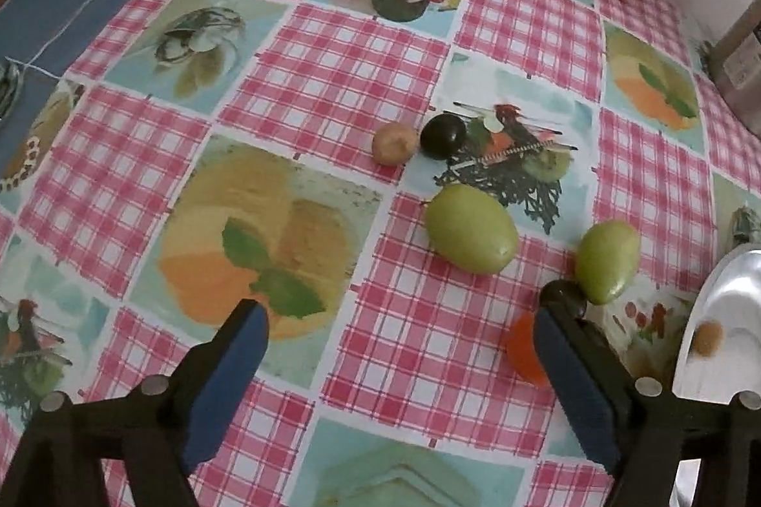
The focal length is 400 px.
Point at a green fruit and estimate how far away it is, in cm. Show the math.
Location: (471, 228)
Edge pixels: (430, 201), (512, 258)
Size in pixels = √((512 − 430)² + (258 − 201)²) = 100 px
True size ≈ 5.1 cm
Distance from the camera = focal length × true size ÷ size in pixels = 400 × 5.1 ÷ 100 = 20.4 cm
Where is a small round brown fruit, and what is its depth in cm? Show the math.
Location: (395, 141)
Edge pixels: (372, 144), (418, 144)
Size in pixels = 418 − 372 = 46 px
True size ≈ 2.6 cm
Distance from the camera = focal length × true size ÷ size in pixels = 400 × 2.6 ÷ 46 = 22.6 cm
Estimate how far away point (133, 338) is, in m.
0.174
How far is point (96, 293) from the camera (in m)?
0.180
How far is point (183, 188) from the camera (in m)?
0.214
